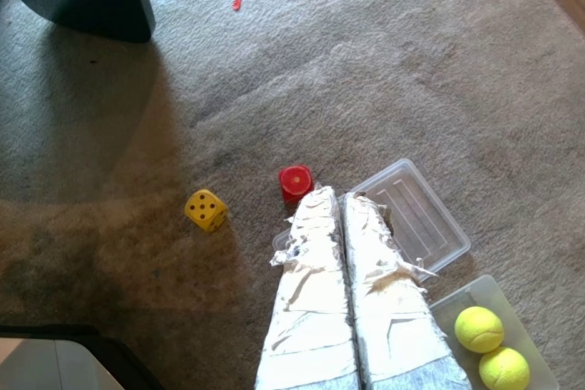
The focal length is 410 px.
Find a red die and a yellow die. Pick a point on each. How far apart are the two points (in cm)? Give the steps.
Red die: pixel (296, 182), depth ≈ 62.6 cm
Yellow die: pixel (206, 210), depth ≈ 61.4 cm
Gap in the image plane ≈ 14.3 cm
Depth gap = 62.6 - 61.4 = 1.2 cm
Straight-line distance = √(gap in the image plane² + depth gap²) = √(14.3² + 1.2²) = 14.4 cm
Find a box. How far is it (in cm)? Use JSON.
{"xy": [534, 387], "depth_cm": 55.6}
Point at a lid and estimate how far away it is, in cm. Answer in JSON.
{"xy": [429, 219], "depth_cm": 65.7}
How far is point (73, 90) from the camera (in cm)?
71.8
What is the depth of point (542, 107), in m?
0.711
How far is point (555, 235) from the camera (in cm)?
65.9
